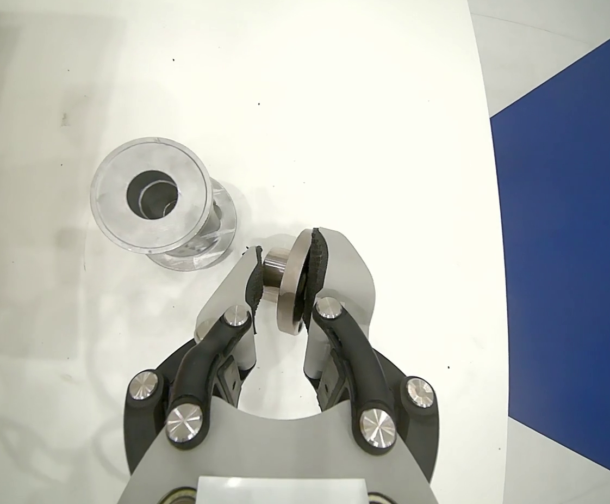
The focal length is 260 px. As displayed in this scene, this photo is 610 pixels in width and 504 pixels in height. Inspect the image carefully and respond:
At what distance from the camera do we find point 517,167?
0.485 meters

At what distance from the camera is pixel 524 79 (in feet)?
3.351

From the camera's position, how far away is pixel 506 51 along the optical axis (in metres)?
1.016

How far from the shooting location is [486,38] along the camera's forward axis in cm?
100.0

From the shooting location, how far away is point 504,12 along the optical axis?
103.7cm
